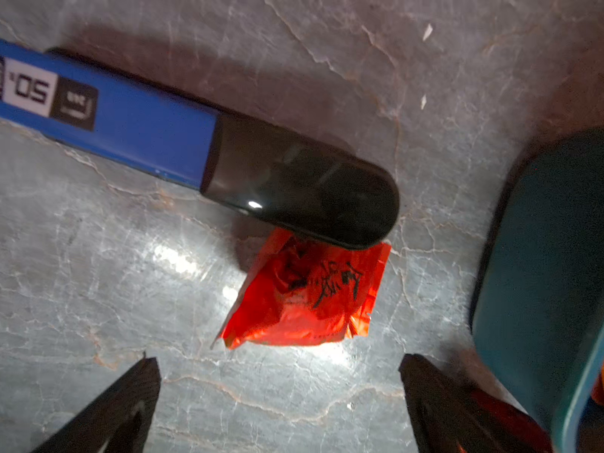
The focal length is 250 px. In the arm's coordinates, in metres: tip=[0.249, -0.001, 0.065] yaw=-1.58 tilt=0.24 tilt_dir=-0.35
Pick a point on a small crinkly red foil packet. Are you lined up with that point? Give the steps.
Small crinkly red foil packet: pixel (307, 301)
Going straight down, the gripper lands at: (279, 347)
Offset right in the picture ≈ 0.011 m
Offset up in the picture ≈ 0.021 m
Picture right, in the arm's axes = (cos(yaw), sin(yaw)) = (cos(-1.58), sin(-1.58)) = (-0.009, -1.000)
Picture up, in the arm's axes = (-sin(yaw), cos(yaw)) = (1.000, -0.009)
Move = offset right · picture right + offset up · picture up = 0.011 · (-0.009, -1.000) + 0.021 · (1.000, -0.009) = (0.021, -0.011) m
New position = tip + move = (0.249, -0.001) + (0.021, -0.011) = (0.270, -0.012) m
Distance to move = √(0.021² + (-0.011)²) = 0.024 m
Lined up (within 0.02 m)? 0.024 ≥ 0.02, so no
